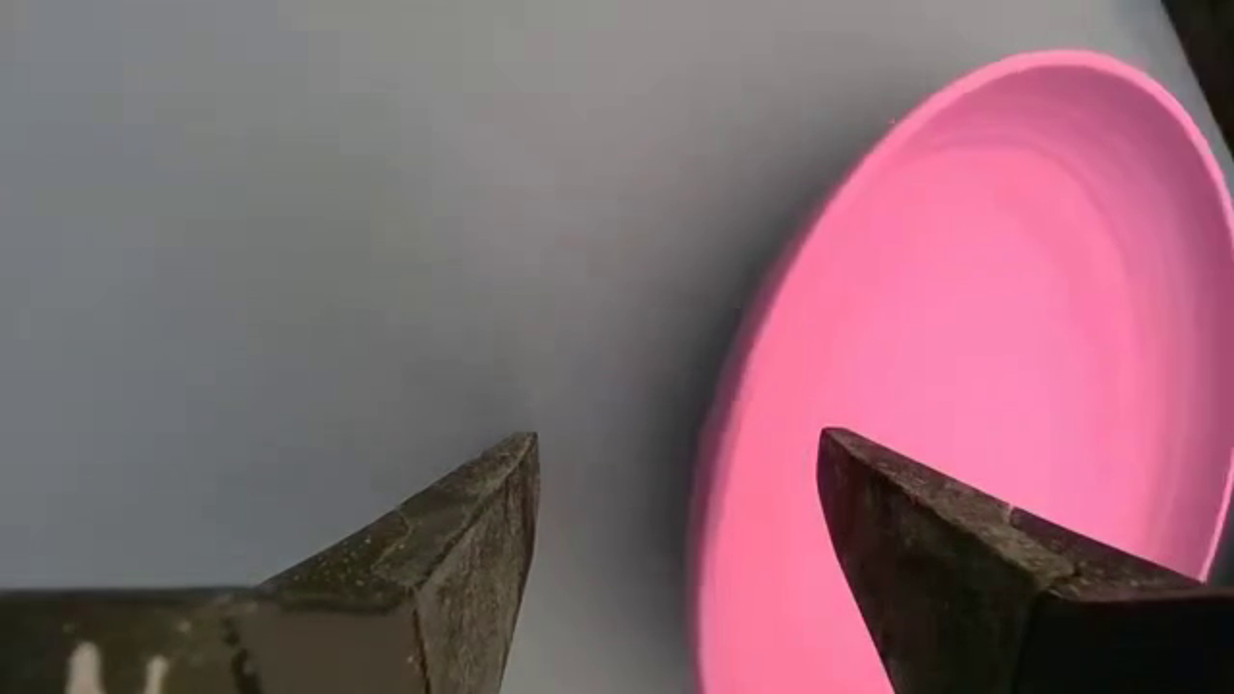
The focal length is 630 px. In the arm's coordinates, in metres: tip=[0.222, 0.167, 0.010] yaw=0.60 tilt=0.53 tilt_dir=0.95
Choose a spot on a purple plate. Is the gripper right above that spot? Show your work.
Purple plate: pixel (1003, 367)
Spot straight below the gripper: (626, 433)
Error right in the picture ≈ 0.111 m
Error up in the picture ≈ 0.005 m
Picture right, in the arm's axes = (cos(yaw), sin(yaw)) = (cos(0.60), sin(0.60)) = (0.825, 0.565)
Picture up, in the arm's axes = (-sin(yaw), cos(yaw)) = (-0.565, 0.825)
Move = error right * picture right + error up * picture up = 0.111 * (0.825, 0.565) + 0.005 * (-0.565, 0.825) = (0.089, 0.067) m
Target = tip + move = (0.222, 0.167) + (0.089, 0.067) = (0.311, 0.234) m
Length of the move = sqrt(0.089^2 + 0.067^2) = 0.111 m
Lined up (within 0.02 m)? 0.111 >= 0.02, so no
